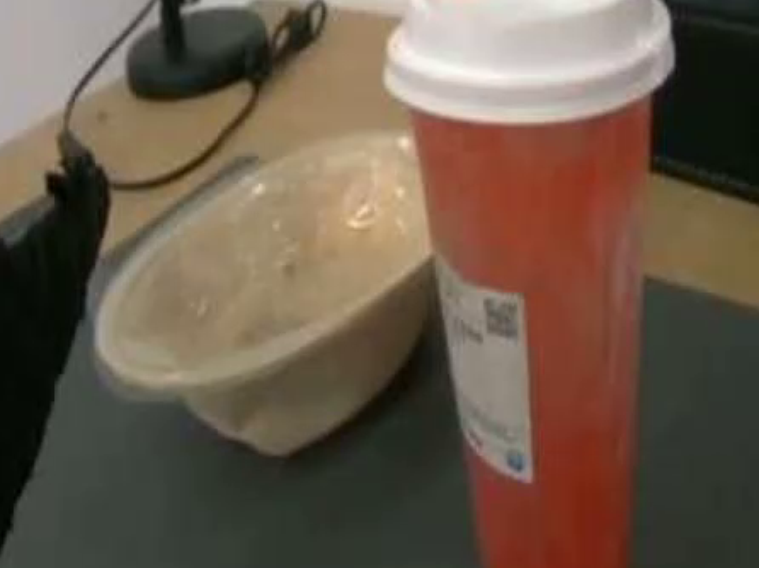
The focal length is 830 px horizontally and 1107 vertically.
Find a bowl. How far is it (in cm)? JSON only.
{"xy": [279, 283], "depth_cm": 47.3}
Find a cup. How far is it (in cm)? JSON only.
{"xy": [535, 300], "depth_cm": 25.2}
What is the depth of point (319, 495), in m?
0.390
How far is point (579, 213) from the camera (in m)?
0.241
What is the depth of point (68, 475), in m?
0.420
